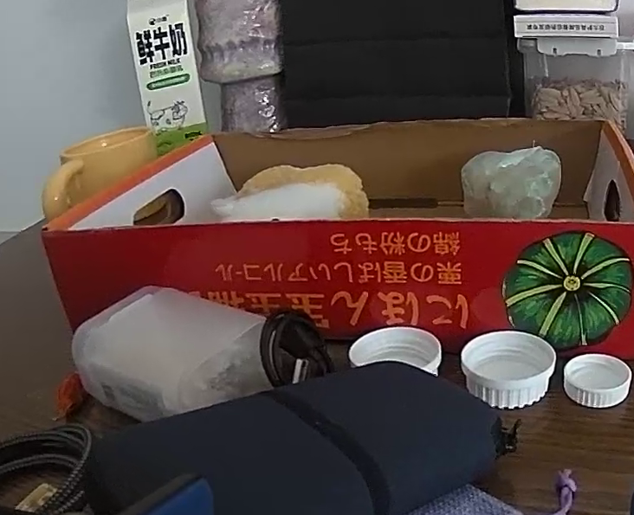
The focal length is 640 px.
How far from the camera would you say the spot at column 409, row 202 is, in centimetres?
50.6 centimetres
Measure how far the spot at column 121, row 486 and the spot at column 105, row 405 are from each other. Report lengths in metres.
0.158 metres
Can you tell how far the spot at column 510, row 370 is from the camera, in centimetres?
26.5 centimetres
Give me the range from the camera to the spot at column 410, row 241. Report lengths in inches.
11.1 inches
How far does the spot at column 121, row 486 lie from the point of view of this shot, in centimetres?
15.7 centimetres
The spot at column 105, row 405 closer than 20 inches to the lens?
yes
